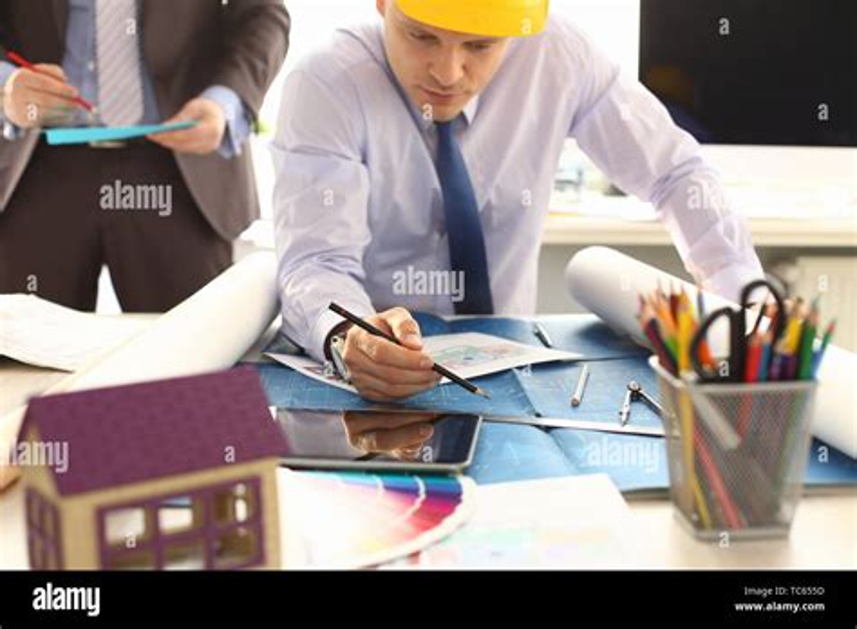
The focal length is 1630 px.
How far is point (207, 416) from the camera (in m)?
0.992
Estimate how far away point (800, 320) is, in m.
1.108
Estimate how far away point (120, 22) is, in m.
2.229
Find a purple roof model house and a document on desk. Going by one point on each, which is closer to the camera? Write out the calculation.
Purple roof model house: at (154, 476), depth ≈ 96.3 cm
Document on desk: at (452, 358), depth ≈ 154.0 cm
Compare the depths: 96.3 < 154.0
Closer: purple roof model house
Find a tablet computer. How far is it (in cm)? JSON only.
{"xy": [378, 440], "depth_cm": 127.8}
